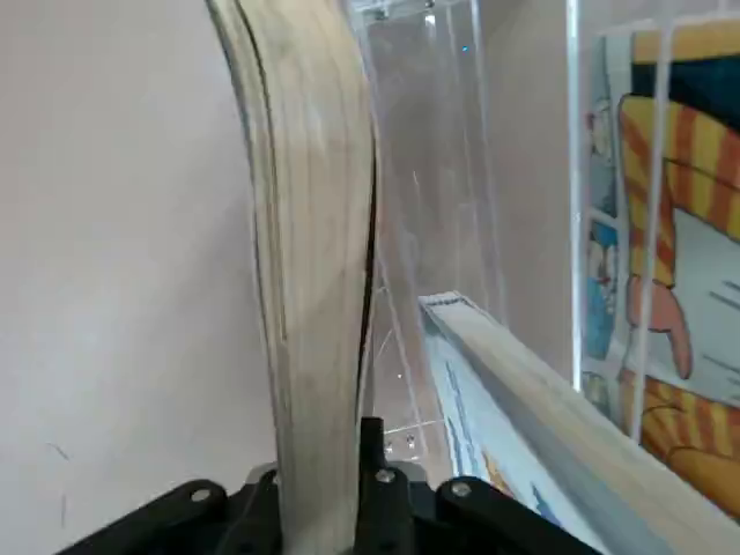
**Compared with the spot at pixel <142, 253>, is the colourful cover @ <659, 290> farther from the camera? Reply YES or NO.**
NO

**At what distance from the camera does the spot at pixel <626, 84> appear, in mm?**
103 millimeters or so.

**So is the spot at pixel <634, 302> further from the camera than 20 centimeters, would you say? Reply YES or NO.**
NO

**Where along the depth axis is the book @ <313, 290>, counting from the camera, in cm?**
Roughly 8.1 centimeters from the viewpoint.

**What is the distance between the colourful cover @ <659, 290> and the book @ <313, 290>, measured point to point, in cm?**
About 9.1 centimeters apart.

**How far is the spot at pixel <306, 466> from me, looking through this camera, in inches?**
About 3.5 inches.

